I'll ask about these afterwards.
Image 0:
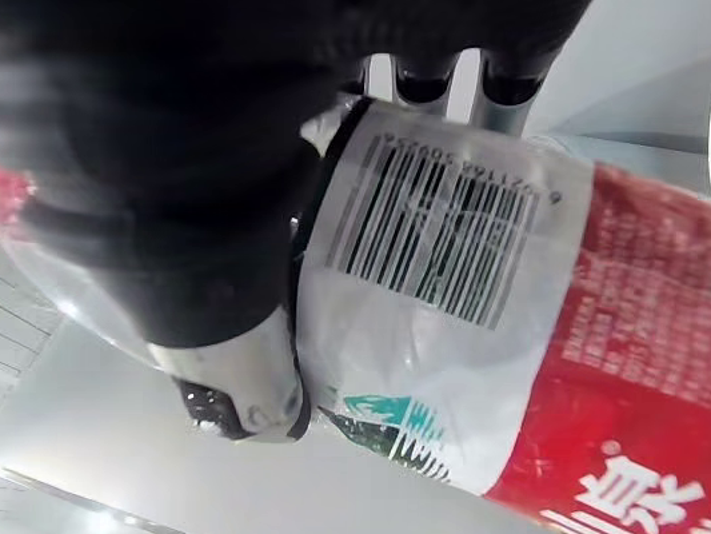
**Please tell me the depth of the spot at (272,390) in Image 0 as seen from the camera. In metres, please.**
0.073

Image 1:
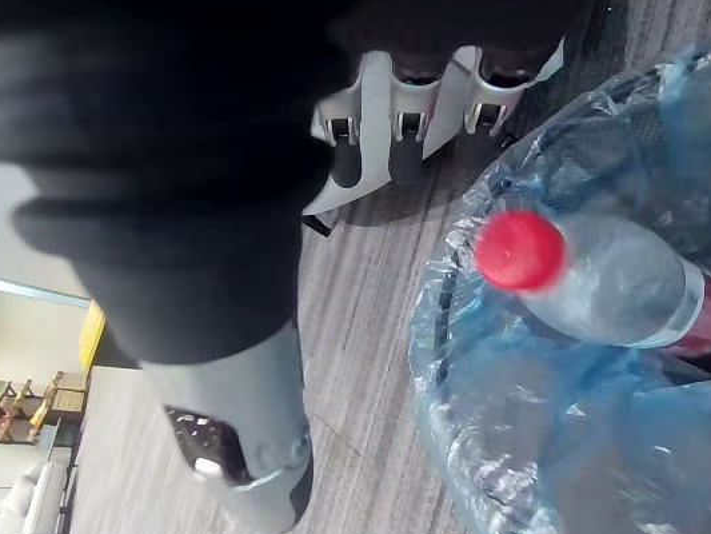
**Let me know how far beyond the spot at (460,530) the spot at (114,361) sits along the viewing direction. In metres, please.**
0.718

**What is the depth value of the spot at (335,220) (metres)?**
0.843

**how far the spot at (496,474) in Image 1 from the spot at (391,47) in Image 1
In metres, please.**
0.172

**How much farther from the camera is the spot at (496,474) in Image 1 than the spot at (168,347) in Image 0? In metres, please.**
0.109

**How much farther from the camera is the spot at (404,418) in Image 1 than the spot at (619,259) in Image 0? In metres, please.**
0.460

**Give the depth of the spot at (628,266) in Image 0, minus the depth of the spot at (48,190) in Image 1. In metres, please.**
0.026

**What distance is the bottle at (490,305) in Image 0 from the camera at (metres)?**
0.070

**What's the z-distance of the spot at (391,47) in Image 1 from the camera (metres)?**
0.060

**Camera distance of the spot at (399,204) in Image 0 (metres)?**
0.074

